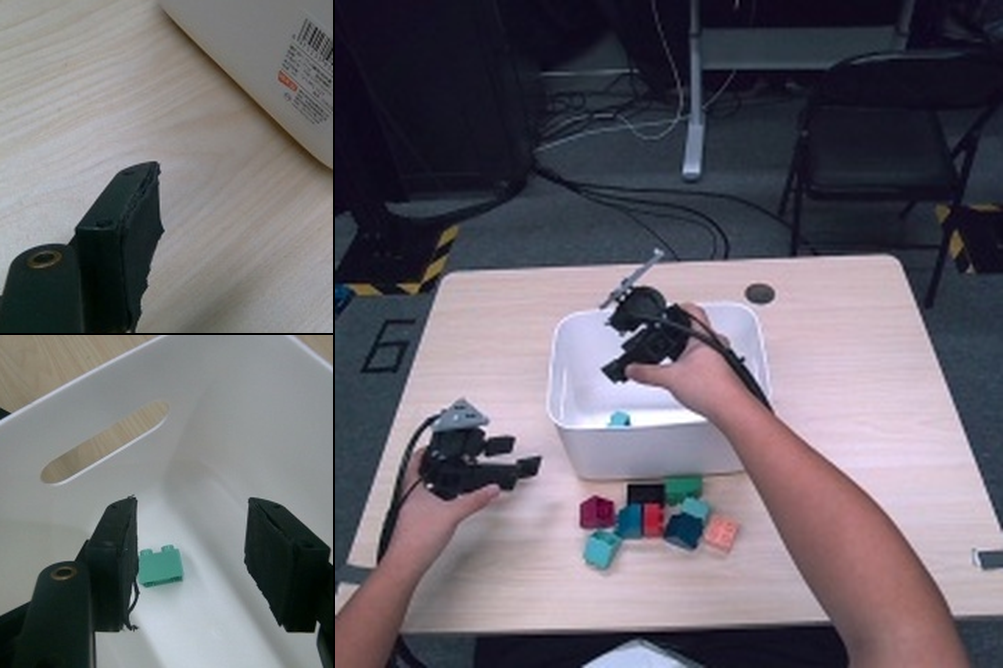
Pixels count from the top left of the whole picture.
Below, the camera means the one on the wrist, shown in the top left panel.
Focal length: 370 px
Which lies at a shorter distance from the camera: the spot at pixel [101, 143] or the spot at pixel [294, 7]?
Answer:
the spot at pixel [294, 7]
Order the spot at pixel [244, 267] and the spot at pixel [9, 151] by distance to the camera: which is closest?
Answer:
the spot at pixel [244, 267]
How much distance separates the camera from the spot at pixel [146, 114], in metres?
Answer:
around 0.175 m
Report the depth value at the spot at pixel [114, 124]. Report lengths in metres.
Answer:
around 0.172 m
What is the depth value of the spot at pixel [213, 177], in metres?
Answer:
around 0.159 m
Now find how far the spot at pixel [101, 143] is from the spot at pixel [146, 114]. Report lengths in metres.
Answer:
around 0.025 m
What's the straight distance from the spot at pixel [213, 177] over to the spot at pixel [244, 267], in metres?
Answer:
around 0.040 m
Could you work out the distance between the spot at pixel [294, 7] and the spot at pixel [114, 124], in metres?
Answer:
around 0.090 m
